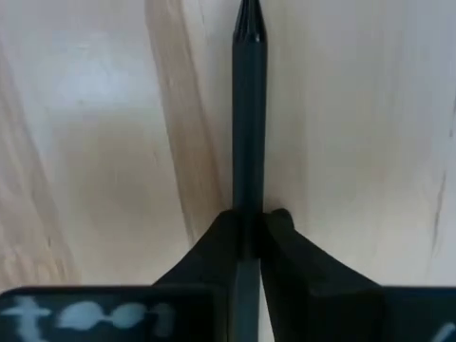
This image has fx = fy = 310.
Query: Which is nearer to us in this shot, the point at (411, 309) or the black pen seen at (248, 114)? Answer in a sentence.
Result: The closer one is the point at (411, 309).
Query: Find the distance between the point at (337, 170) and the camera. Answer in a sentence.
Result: It's roughly 2.9 inches from the lens.
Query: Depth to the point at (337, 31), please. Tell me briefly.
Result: Looks like 2.6 inches.
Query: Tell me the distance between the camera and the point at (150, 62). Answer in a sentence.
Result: That's 2.7 inches.
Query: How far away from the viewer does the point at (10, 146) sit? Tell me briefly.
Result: Estimated at 3.1 inches.
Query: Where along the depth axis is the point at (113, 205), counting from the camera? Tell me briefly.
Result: Maybe 3.2 inches.
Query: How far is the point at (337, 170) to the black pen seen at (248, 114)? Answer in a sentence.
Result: It comes to 1.0 inches.
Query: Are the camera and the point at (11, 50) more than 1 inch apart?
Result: yep
